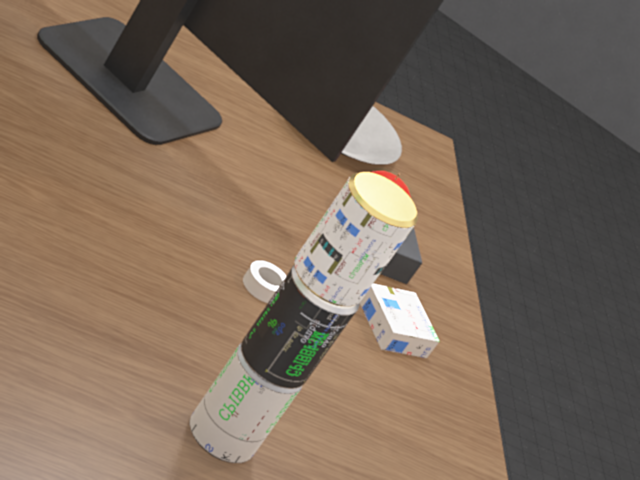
What's the depth of point (x=375, y=182) in this frame?
(a) 9.8 feet
(b) 17.5 feet
(c) 5.4 feet
(d) 31.6 feet
-> c
What's the distance from my viewpoint to the box located at (x=398, y=321)?
(a) 1.9 feet
(b) 3.0 feet
(c) 6.9 feet
(d) 4.5 feet
-> c
Measure how far the can located at (x=238, y=412) and the box located at (x=398, y=321) are from each other.
(a) 2.3 feet
(b) 1.3 feet
-> b
Which lies at a shorter distance from the camera: the can located at (x=238, y=412) or point (x=301, y=111)?
(a) point (x=301, y=111)
(b) the can located at (x=238, y=412)
-> b
Find the distance between point (x=213, y=218) and the camera.
(a) 6.9 feet
(b) 12.2 feet
-> a
Can you estimate how far point (x=419, y=110) is from point (x=301, y=111)?
(a) 5.7 feet
(b) 8.3 feet
-> b
